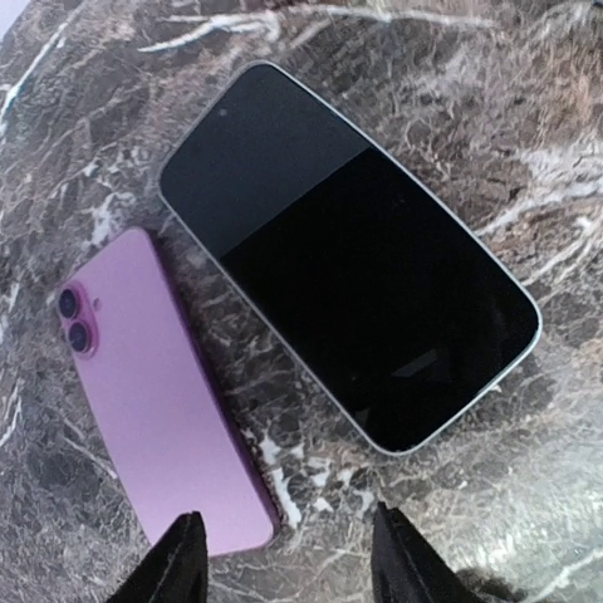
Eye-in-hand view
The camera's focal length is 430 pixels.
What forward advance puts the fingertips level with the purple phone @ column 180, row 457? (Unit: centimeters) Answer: about 6.3 cm
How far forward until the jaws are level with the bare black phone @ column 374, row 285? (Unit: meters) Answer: about 0.065 m
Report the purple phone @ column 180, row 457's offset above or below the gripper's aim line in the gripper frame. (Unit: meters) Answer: 0.039 m down
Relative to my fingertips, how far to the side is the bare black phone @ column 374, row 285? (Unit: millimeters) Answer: 28 mm right
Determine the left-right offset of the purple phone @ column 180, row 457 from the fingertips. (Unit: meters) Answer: 0.044 m left
